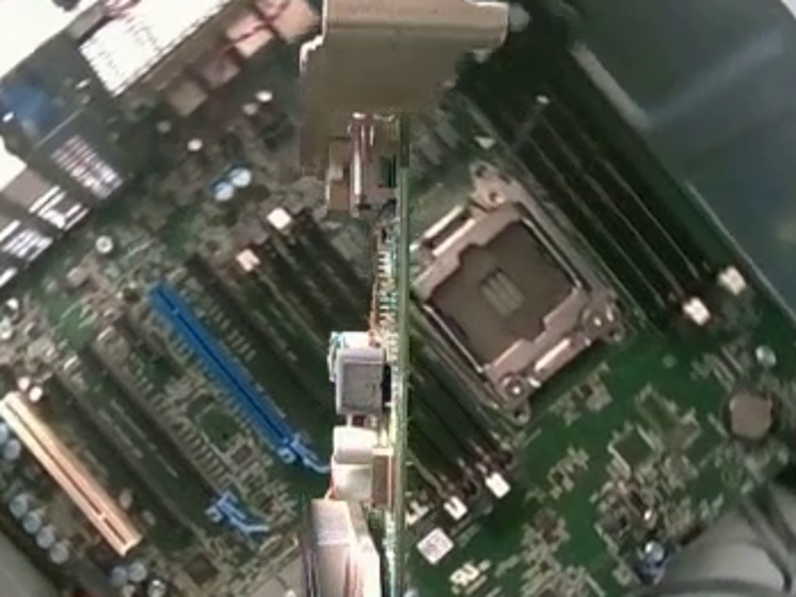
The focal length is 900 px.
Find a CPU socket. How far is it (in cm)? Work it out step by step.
Pixel: (508, 289)
Endpoints: (448, 217), (572, 361)
Size in the image = √((572 - 448)² + (361 - 217)²) = 190 px
Physical size ≈ 8.4 cm
Distance = focal length × physical size / size in the image = 900 × 8.4 / 190 = 39.8 cm
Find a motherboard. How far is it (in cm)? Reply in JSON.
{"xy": [611, 387], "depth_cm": 40.3}
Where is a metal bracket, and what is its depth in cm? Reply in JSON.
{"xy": [396, 33], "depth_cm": 11.3}
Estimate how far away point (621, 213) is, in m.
0.400
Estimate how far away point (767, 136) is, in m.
0.322
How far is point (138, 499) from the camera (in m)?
0.403
